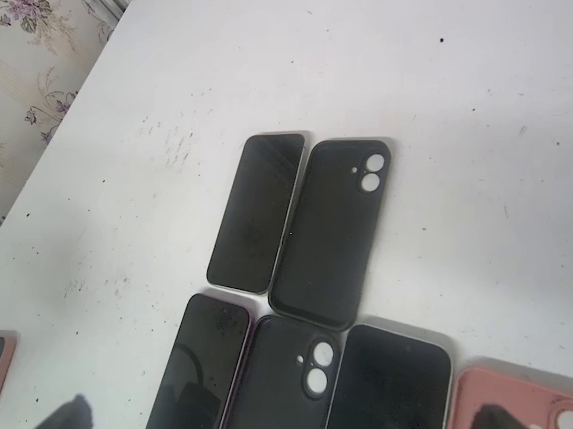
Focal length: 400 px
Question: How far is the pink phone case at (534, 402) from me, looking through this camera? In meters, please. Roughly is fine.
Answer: 0.23

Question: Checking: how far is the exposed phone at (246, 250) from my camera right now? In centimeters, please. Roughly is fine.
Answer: 36

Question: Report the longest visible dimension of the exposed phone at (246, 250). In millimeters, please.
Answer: 146

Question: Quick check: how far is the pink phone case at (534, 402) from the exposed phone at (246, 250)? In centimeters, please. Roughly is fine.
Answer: 23

